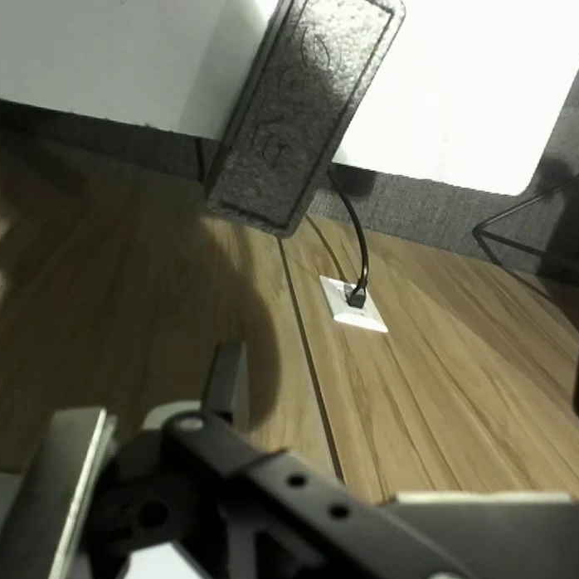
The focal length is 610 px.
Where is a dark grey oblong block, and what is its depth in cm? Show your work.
Position in the image: (329, 36)
Edge pixels: (249, 76), (346, 125)
Apparent span = √((346 − 249)² + (125 − 76)²) = 109 px
True span ≈ 5.4 cm
Depth = focal length × true span ÷ apparent span = 610 × 5.4 ÷ 109 = 30.2 cm
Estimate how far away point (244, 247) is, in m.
0.981
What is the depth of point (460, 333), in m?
0.933
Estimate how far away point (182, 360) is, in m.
0.639
